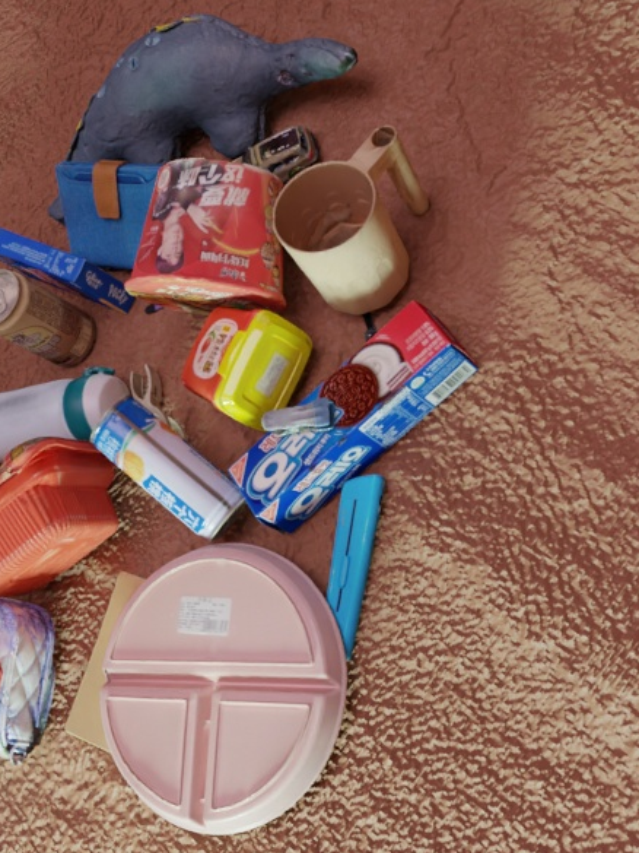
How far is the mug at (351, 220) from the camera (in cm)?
106.7
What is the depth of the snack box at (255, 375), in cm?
112.2
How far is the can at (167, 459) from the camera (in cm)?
111.4
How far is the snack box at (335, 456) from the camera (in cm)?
105.6
